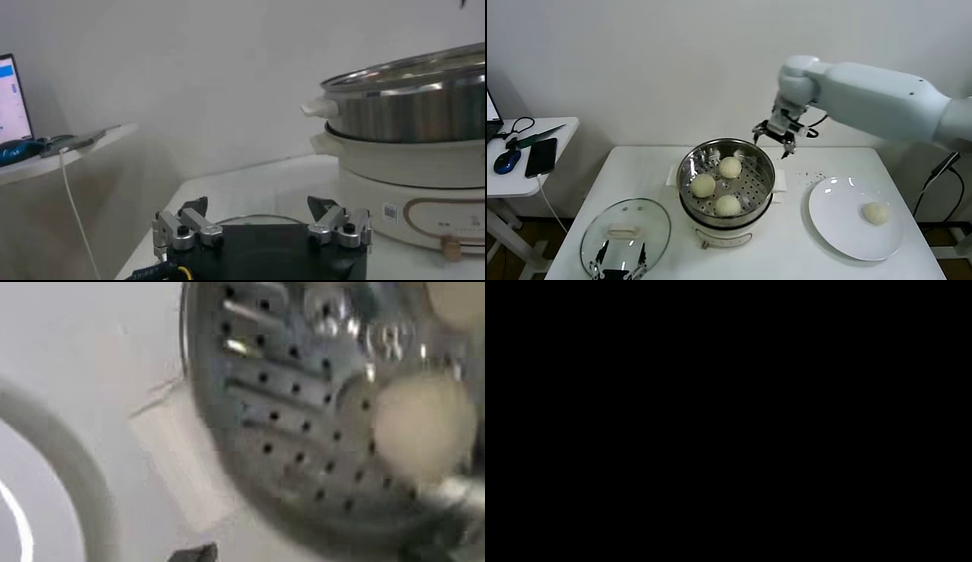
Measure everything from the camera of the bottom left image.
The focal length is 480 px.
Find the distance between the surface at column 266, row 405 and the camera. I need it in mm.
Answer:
337 millimetres
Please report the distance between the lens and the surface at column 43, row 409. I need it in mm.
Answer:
455 millimetres
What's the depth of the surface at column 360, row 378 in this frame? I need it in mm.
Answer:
341 millimetres
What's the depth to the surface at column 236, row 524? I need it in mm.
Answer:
499 millimetres
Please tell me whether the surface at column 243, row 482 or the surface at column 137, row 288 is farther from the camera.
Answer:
the surface at column 137, row 288
